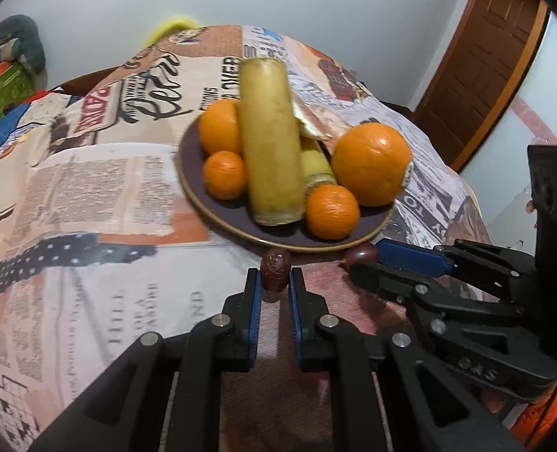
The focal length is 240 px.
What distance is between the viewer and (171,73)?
317 mm

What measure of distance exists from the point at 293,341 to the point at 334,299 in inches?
1.49

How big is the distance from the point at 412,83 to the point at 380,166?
2.322m

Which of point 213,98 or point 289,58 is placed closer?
point 213,98

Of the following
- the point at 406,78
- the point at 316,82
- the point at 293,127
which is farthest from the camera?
the point at 406,78

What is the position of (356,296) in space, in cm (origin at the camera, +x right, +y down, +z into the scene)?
(5.1, 4.6, 14.2)

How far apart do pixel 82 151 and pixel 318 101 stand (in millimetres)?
321

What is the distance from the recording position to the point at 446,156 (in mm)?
1599

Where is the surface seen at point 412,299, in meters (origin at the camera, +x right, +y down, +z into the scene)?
(0.066, 0.037, 0.098)

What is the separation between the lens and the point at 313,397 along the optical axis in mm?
98

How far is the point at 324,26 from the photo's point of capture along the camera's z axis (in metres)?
1.084

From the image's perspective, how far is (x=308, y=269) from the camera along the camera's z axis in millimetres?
149

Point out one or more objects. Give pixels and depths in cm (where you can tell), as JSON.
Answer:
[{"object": "wooden door", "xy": [478, 66]}, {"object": "yellow cut stalk", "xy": [272, 142], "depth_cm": 12.5}, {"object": "dark purple plate", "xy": [194, 169], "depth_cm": 16.5}, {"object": "dark red date", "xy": [275, 272], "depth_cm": 11.1}, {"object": "newspaper-print cloth", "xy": [85, 199], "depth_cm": 12.9}]

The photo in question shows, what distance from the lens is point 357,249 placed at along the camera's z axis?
0.149 metres

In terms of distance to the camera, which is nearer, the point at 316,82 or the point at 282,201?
the point at 282,201

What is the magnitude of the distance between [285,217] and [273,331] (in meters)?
0.066

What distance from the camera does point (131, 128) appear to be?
18.6 cm

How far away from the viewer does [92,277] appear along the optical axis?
105 millimetres
